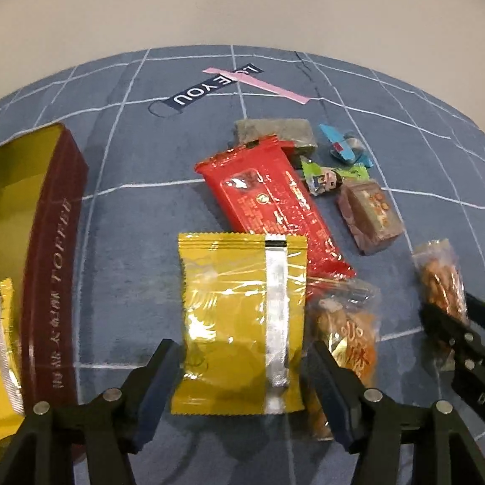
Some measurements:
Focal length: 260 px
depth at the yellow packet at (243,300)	5.2 inches
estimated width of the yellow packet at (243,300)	2.5 inches
